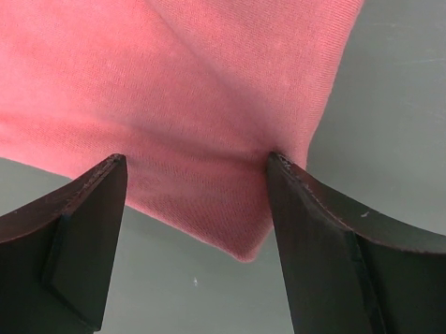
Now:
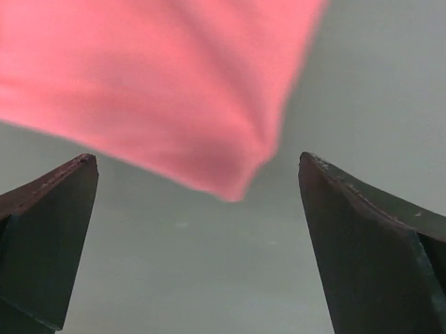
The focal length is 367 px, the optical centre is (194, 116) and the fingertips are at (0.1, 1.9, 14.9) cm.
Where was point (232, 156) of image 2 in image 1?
[244, 205]
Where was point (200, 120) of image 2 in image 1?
[205, 159]
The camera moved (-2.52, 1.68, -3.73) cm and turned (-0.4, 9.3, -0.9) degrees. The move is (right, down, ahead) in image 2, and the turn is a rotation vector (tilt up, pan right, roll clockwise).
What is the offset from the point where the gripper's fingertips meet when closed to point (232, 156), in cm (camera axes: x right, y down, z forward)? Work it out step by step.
In image 1: (244, 205)
Lens distortion: small
Corrected for the turn = (244, 205) rotated by (0.4, -9.3, 0.9) degrees = (183, 202)
Parallax in x = 183 - 232 = -49 px
Pixels from centre = 183 - 194 = -11 px
Depth = (focal length * move right - pixels from centre * move ahead) / parallax = (367 * (-2.52) - (-11) * (-3.73)) / (-49) = (-924.84 - 41.03) / (-49) = -965.87 / (-49) = 19.7 cm
Right of the camera = (x - centre x) * depth / focal length = (232 - 194) * 19.7 / 367 = 2.0 cm
Down from the camera = (y - centre y) * depth / focal length = (156 - 116) * 19.7 / 367 = 2.1 cm
From the fingertips = (right, down, depth) - fingertips = (2.0, 2.1, 19.7) - (0.1, 1.9, 14.9) = (1.9, 0.2, 4.8) cm
Would closing now pinch that exact spot? no
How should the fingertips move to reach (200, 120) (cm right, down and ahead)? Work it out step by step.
In image 1: (205, 159)
Lens distortion: small
Corrected for the turn = (205, 159) rotated by (0.4, -9.3, 0.9) degrees = (144, 156)
Parallax in x = 144 - 200 = -56 px
Pixels from centre = 144 - 194 = -50 px
Depth = (focal length * move right - pixels from centre * move ahead) / parallax = (367 * (-2.52) - (-50) * (-3.73)) / (-56) = (-924.84 - 186.5) / (-56) = -1111.34 / (-56) = 19.8 cm
Right of the camera = (x - centre x) * depth / focal length = (200 - 194) * 19.8 / 367 = 0.3 cm
Down from the camera = (y - centre y) * depth / focal length = (120 - 116) * 19.8 / 367 = 0.2 cm
From the fingertips = (right, down, depth) - fingertips = (0.3, 0.2, 19.8) - (0.1, 1.9, 14.9) = (0.2, -1.7, 4.9) cm
Would closing now pinch that exact spot? no
